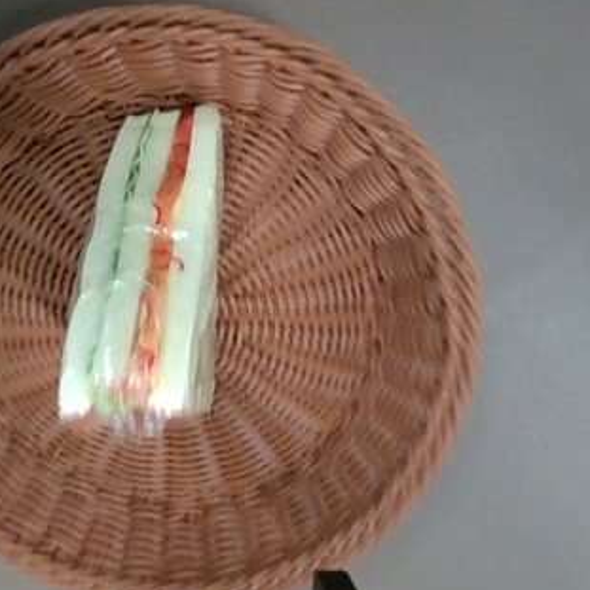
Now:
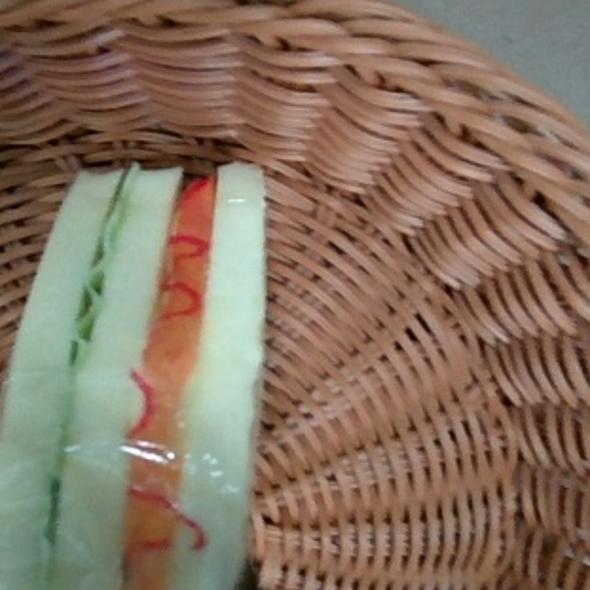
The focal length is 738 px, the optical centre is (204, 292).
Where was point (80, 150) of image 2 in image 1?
[106, 113]
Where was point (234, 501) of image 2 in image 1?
[198, 252]
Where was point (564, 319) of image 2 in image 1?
[362, 154]
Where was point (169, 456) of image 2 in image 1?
[166, 231]
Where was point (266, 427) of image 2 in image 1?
[226, 241]
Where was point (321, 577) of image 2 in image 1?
[271, 324]
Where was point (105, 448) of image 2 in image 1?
[139, 228]
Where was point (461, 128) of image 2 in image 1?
[281, 66]
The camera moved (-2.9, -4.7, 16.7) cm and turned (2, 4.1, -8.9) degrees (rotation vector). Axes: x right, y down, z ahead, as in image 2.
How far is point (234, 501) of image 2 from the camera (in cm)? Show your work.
Match in image 1: (198, 252)
Lens distortion: small
Without the rotation = (198, 252) rotated by (-2, -4.1, 8.9) degrees = (150, 273)
Shift in y = 273 - 501 = -228 px
Pixels from centre = 273 - 292 = -19 px
Depth = (focal length × move down - pixels from centre × move ahead) / shift = (738 × (-4.7) - (-19) × 16.7) / (-228) = (-3468.6 - (-317.3)) / (-228) = -3151.3 / (-228) = 13.8 cm
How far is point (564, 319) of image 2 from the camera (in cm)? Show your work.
Match in image 1: (362, 154)
Lens distortion: small
Without the rotation = (362, 154) rotated by (-2, -4.1, 8.9) degrees = (324, 204)
Shift in x = 324 - 564 = -240 px
Pixels from centre = 324 - 204 = 120 px
Depth = (focal length × move right - pixels from centre × move ahead) / shift = (738 × (-2.9) - 120 × 16.7) / (-240) = (-2140.2 - 2004) / (-240) = -4144.2 / (-240) = 17.3 cm
